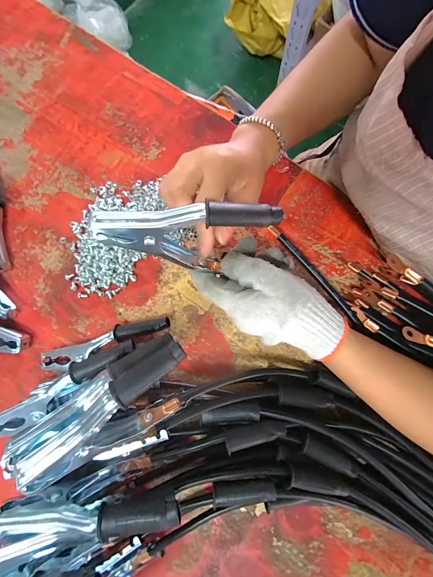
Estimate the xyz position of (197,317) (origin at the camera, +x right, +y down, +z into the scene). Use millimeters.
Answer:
(-23, 36, 339)

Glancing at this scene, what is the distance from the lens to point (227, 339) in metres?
0.334

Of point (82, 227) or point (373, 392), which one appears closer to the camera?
point (373, 392)

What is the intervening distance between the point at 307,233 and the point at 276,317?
0.174 meters

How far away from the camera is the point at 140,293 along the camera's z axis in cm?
34.8

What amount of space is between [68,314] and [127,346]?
0.127 meters

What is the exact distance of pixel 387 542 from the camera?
0.946ft

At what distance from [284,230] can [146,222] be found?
8.24 inches

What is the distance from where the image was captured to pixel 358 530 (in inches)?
11.45

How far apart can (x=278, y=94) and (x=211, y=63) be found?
4.827ft

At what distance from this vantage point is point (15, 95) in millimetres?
417

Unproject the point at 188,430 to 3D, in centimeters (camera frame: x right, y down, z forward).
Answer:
(-2.9, 14.7, 28.4)

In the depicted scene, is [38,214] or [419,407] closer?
[419,407]

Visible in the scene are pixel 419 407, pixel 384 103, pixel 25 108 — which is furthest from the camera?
pixel 25 108

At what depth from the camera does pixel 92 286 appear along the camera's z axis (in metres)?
0.344

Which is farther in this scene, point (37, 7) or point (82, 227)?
point (37, 7)

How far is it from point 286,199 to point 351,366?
22.9 cm

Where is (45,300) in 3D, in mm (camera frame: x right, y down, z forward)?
(-214, 15, 349)

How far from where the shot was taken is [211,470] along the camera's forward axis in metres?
0.272

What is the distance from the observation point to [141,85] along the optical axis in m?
0.411

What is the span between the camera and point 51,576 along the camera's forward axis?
0.687 ft

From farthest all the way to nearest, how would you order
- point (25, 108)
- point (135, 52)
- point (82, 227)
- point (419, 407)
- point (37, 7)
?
1. point (135, 52)
2. point (37, 7)
3. point (25, 108)
4. point (82, 227)
5. point (419, 407)

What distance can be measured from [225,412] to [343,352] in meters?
0.131
